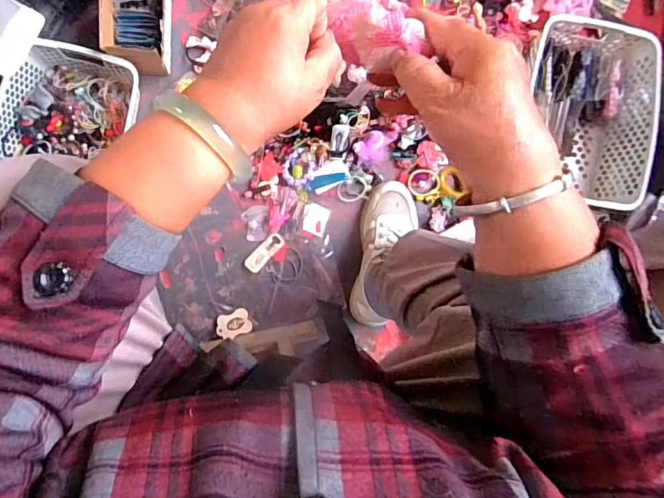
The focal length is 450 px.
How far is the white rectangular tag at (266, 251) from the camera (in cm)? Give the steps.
Edge pixels: (281, 235), (247, 270)
Actual span ≈ 8.3 cm
Span in pixels = sqrt((281 - 247)^2 + (270 - 235)^2) = 49 px
Depth = focal length * actual span / span in pixels = 450 * 8.3 / 49 = 76.2 cm
